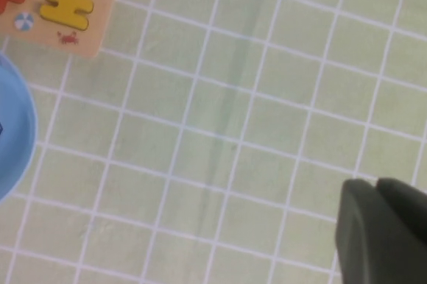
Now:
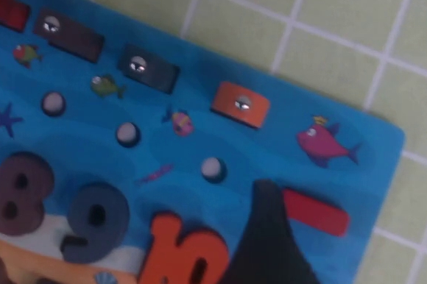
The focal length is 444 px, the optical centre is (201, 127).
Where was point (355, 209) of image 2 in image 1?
out of view
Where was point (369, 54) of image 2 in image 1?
out of view
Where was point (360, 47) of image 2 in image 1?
out of view
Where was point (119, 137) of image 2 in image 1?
out of view
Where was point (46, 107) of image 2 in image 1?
out of view
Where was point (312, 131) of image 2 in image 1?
out of view
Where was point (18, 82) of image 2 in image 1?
out of view
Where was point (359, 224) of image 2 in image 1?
out of view
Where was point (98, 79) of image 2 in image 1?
out of view
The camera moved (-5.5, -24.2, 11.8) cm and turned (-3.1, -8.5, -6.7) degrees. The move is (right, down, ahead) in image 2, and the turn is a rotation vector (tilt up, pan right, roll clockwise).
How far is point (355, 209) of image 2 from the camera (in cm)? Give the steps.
Match in image 1: out of view, so can't triangulate
Depth by eye ≈ 21.6 cm
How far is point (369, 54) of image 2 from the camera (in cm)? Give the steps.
Match in image 1: out of view, so can't triangulate
Depth by eye ≈ 22.1 cm
